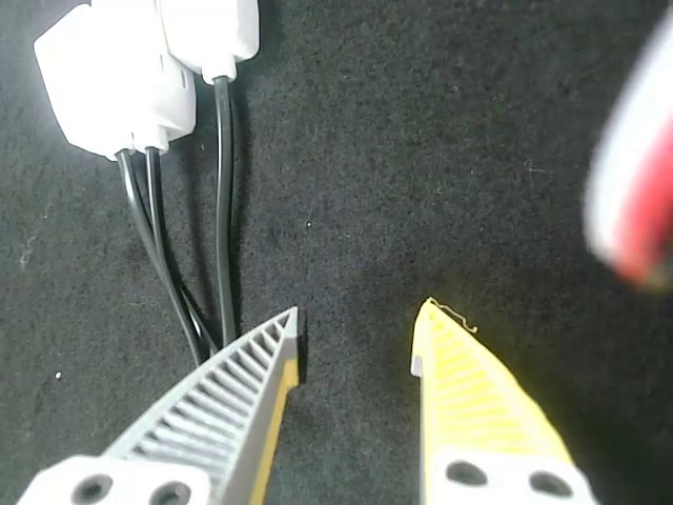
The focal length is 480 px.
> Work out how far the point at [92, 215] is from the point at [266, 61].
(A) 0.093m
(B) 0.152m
A
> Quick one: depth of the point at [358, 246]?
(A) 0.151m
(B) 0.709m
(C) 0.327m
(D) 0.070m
A
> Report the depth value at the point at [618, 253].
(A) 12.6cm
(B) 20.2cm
A
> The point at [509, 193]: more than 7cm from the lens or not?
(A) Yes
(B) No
A
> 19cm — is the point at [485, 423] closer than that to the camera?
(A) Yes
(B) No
A
